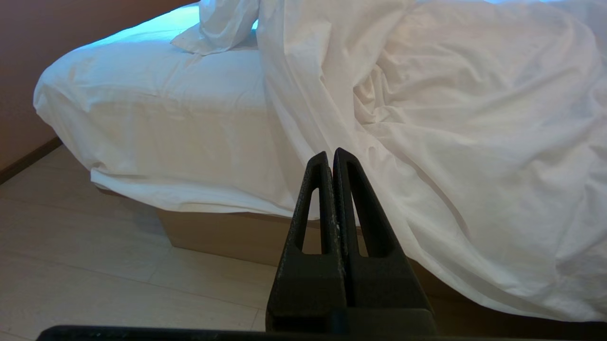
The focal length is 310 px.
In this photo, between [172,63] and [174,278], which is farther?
[174,278]

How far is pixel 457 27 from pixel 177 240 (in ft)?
2.947

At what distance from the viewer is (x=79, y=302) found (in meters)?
0.843

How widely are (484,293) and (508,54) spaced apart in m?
0.344

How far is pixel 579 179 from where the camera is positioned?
1.159ft

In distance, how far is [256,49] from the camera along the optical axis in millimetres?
604

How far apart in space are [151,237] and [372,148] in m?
0.871

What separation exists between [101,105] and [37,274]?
666mm

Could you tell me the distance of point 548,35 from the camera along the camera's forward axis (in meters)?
0.496

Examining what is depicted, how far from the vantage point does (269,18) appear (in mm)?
382

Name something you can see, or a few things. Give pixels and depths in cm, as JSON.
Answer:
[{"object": "duvet", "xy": [450, 141], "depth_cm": 37.7}]

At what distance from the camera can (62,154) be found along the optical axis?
4.446ft

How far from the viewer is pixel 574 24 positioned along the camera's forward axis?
532 millimetres

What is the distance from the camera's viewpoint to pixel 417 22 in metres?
0.611

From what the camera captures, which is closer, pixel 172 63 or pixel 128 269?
pixel 172 63

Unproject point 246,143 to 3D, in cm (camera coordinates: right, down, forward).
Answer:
(-10.6, -5.5, 56.2)

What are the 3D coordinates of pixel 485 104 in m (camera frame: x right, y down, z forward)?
(0.240, -0.093, 0.410)

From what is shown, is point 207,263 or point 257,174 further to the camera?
point 207,263
